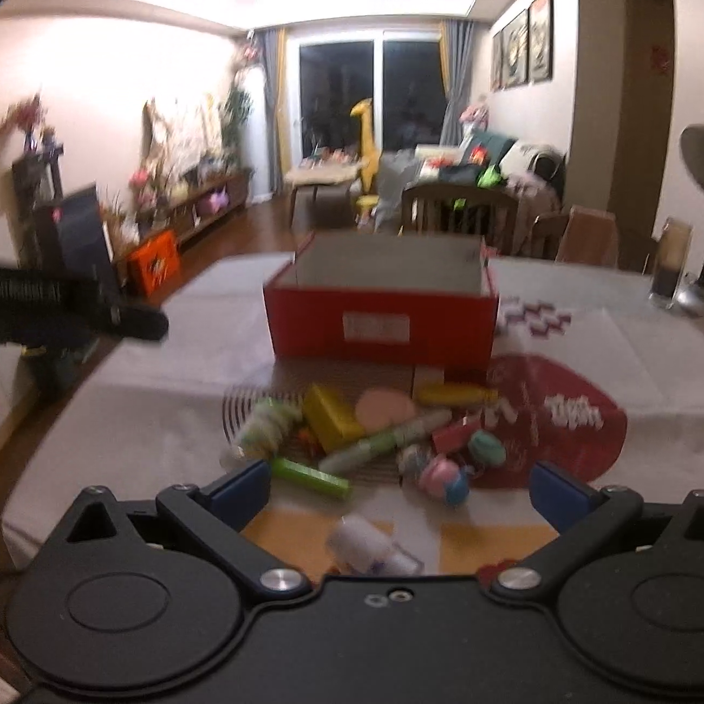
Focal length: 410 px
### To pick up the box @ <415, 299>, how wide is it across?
0.278m

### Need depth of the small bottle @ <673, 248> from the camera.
0.632m

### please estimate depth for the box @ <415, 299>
0.453m

